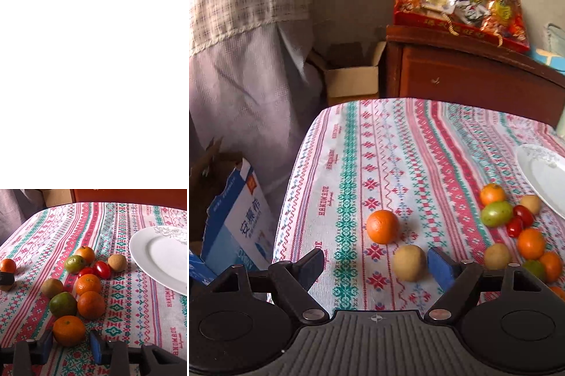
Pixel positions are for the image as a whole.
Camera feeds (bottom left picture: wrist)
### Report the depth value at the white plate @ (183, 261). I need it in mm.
The camera is 257 millimeters from the white plate @ (183, 261).

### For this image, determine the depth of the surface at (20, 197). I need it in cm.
It's roughly 51.0 centimeters from the lens.

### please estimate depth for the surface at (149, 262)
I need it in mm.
Estimated at 249 millimeters.

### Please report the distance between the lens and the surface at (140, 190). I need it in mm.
I'd estimate 387 millimeters.

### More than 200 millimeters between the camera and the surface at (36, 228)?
Yes.

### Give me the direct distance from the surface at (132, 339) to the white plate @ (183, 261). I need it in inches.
Best guess: 7.0 inches.

